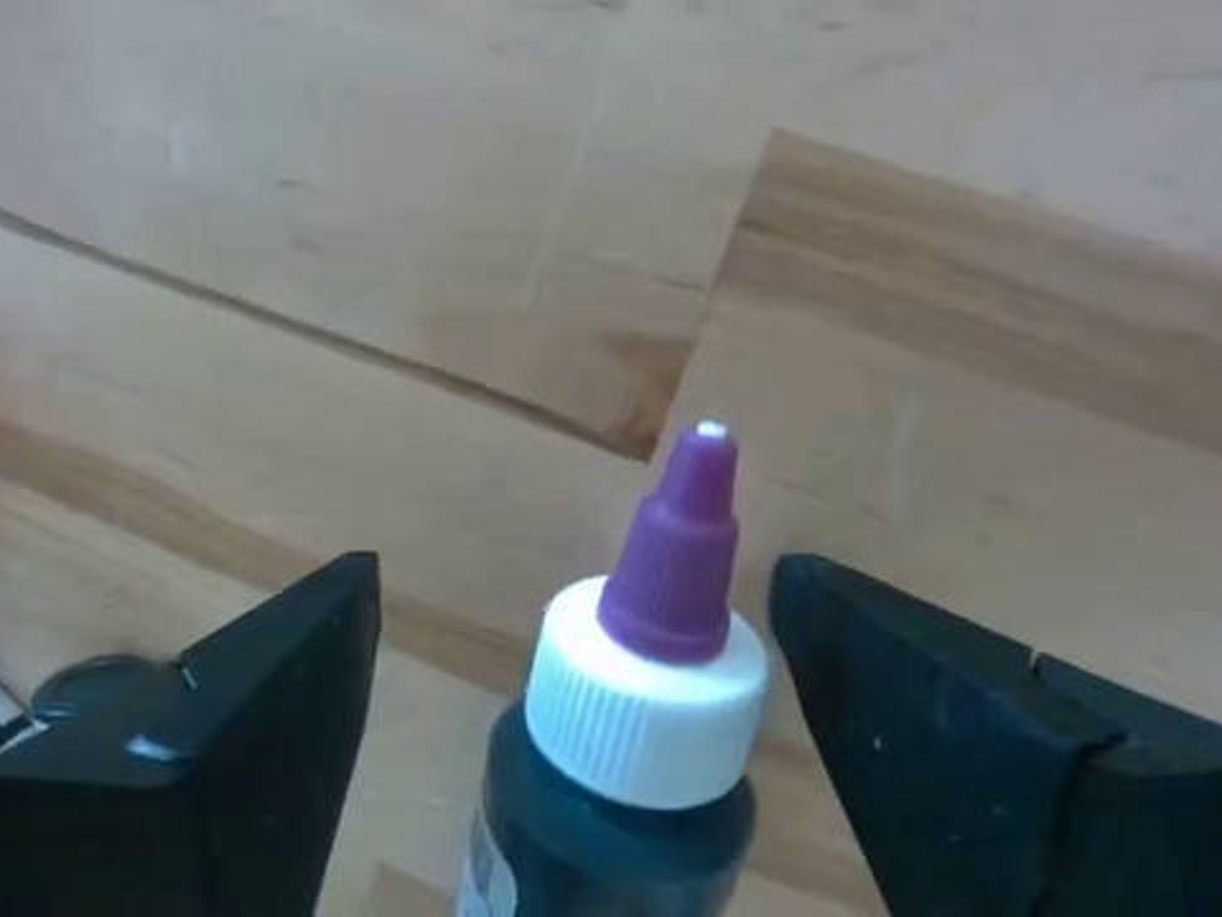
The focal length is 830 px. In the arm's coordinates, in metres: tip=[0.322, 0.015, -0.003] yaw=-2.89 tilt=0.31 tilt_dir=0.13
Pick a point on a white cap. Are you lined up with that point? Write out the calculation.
White cap: at (642, 727)
Where the gripper would land: (605, 598)
Gap right in the image ~ 0.009 m
Gap up in the image ~ 0.001 m
Image right, in the arm's axes = (cos(yaw), sin(yaw)) = (cos(-2.89), sin(-2.89)) = (-0.969, -0.249)
Image up, in the arm's axes = (-sin(yaw), cos(yaw)) = (0.249, -0.969)
Move = gap right * image right + gap up * image up = 0.009 * (-0.969, -0.249) + 0.001 * (0.249, -0.969) = (-0.008, -0.003) m
Target = tip + move = (0.322, 0.015) + (-0.008, -0.003) = (0.314, 0.012) m
Distance to move = sqrt((-0.008)**2 + (-0.003)**2) = 0.009 m
Lined up (within 0.02 m)? 0.009 < 0.02, so yes
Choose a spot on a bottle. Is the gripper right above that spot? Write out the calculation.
Bottle: at (614, 813)
Where the gripper would land: (605, 598)
Gap right in the image ~ 0.007 m
Gap up in the image ~ -0.010 m
Image right, in the arm's axes = (cos(yaw), sin(yaw)) = (cos(-2.89), sin(-2.89)) = (-0.969, -0.249)
Image up, in the arm's axes = (-sin(yaw), cos(yaw)) = (0.249, -0.969)
Move = gap right * image right + gap up * image up = 0.007 * (-0.969, -0.249) + (-0.010) * (0.249, -0.969) = (-0.009, 0.008) m
Target = tip + move = (0.322, 0.015) + (-0.009, 0.008) = (0.313, 0.023) m
Distance to move = sqrt((-0.009)**2 + 0.008**2) = 0.012 m
Lined up (within 0.02 m)? 0.012 < 0.02, so yes
